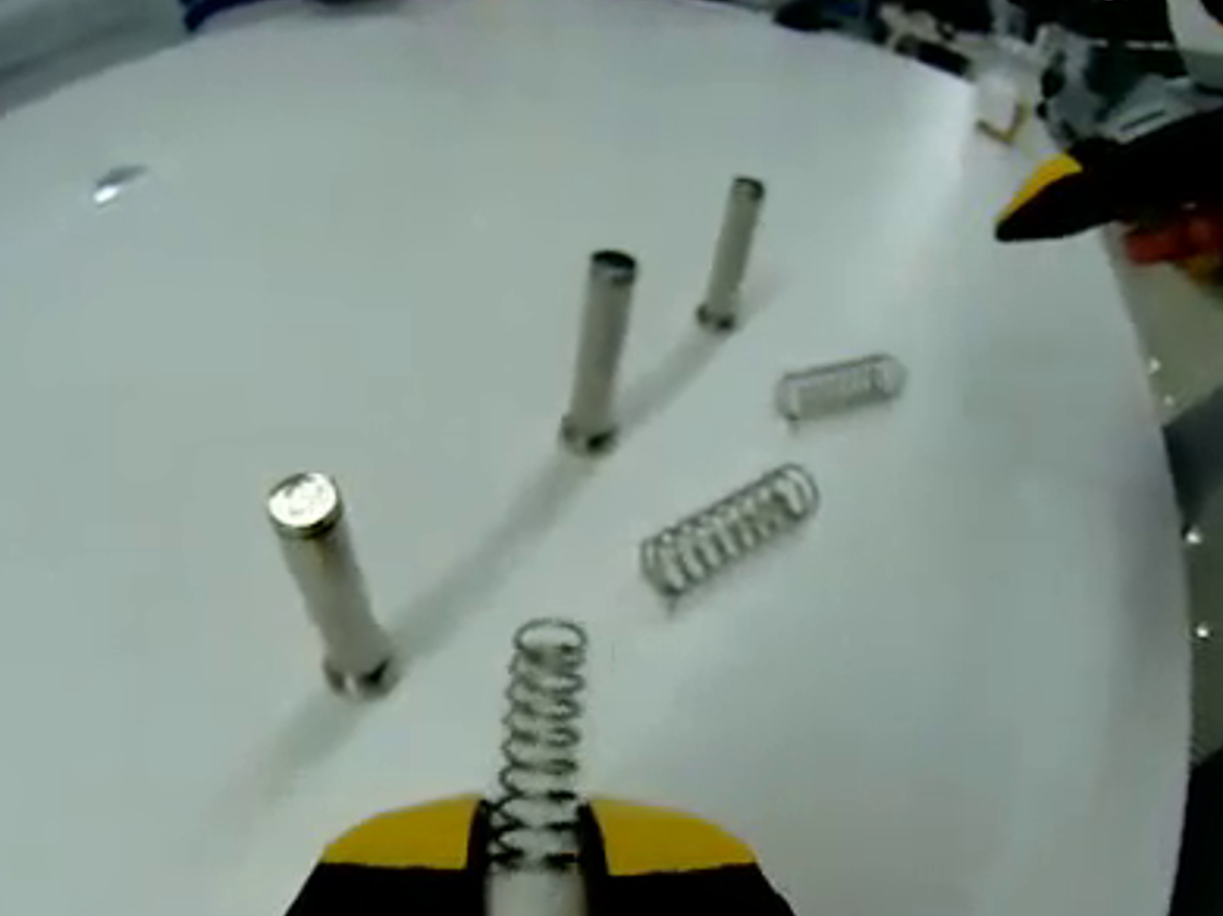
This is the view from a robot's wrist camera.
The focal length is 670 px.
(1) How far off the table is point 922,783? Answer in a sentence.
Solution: Measured up from the table, point 922,783 is at 0.0 in.
